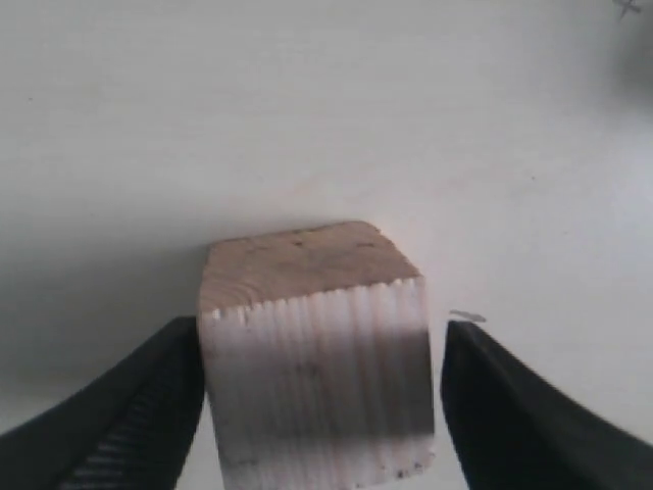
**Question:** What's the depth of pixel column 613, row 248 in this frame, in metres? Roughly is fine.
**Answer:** Looks like 0.17 m.

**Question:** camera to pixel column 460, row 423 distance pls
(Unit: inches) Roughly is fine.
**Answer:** 4 in from the camera.

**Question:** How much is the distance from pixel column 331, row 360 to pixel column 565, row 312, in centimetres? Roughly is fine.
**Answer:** Roughly 11 cm.

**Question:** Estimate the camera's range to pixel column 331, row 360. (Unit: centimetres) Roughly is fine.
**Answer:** Roughly 11 cm.

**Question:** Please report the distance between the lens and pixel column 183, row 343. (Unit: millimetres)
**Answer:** 101 mm from the camera.

